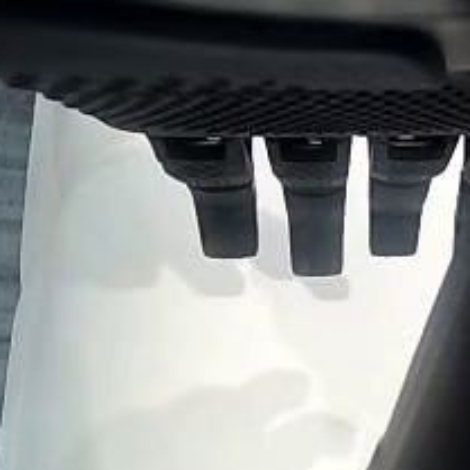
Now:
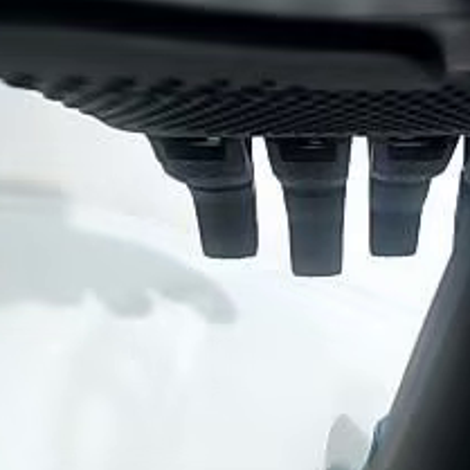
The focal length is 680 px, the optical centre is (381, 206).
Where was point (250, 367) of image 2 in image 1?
hidden
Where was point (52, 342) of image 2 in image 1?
hidden
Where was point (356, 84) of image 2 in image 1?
on the gripper
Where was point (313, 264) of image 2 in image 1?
on the gripper
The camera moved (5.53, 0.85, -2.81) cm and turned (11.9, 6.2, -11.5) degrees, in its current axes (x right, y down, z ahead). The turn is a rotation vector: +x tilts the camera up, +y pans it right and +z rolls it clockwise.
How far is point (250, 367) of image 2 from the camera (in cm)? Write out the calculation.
Same point in image 1: hidden, so can't triangulate
Depth ≈ 29.4 cm
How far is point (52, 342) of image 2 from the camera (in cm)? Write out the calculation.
Same point in image 1: hidden, so can't triangulate
Depth ≈ 25.7 cm
